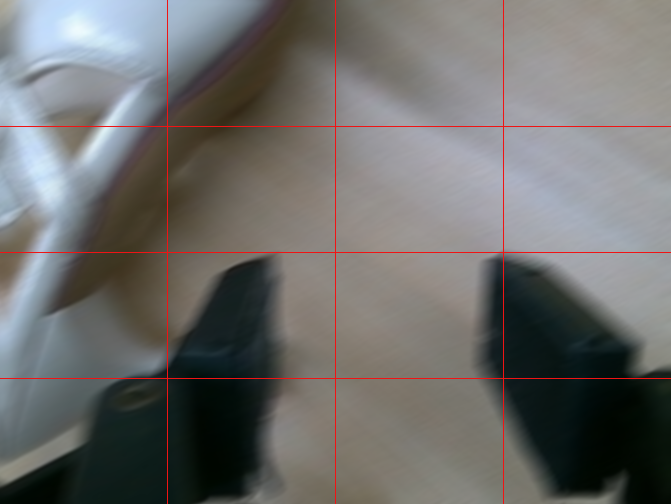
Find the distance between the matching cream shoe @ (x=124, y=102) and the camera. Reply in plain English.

The matching cream shoe @ (x=124, y=102) sits about 10.9cm away.

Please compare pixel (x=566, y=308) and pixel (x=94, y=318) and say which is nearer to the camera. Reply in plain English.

Looks like pixel (x=566, y=308).

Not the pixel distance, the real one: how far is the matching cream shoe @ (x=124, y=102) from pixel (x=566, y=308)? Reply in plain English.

Close to 9.1cm.

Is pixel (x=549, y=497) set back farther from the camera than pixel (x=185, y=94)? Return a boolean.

True

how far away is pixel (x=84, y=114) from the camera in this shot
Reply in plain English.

It's 15.4cm away.

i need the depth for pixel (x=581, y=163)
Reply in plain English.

The depth is 16.6cm.

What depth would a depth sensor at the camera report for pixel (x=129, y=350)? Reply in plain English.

It's about 13.6cm away.

